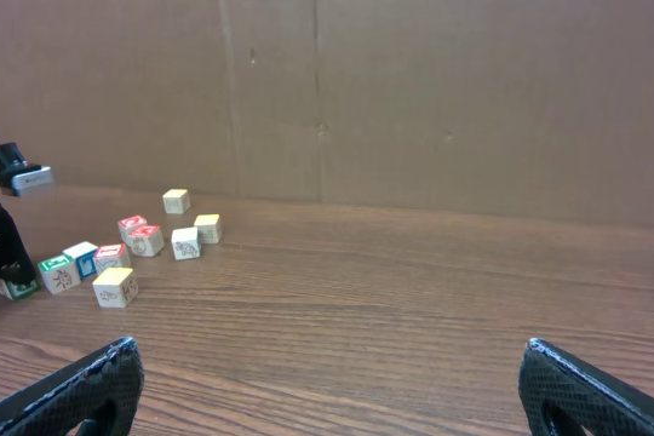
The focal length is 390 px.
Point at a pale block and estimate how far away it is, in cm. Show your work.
Location: (115, 285)
Edges: (115, 268), (115, 307)
Span in the image = 307 − 268 = 39 px
Actual span ≈ 4.1 cm
Depth = focal length × actual span ÷ span in the image = 390 × 4.1 ÷ 39 = 41.0 cm
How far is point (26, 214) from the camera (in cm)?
64.4
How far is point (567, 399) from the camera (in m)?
0.077
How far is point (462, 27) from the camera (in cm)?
50.2
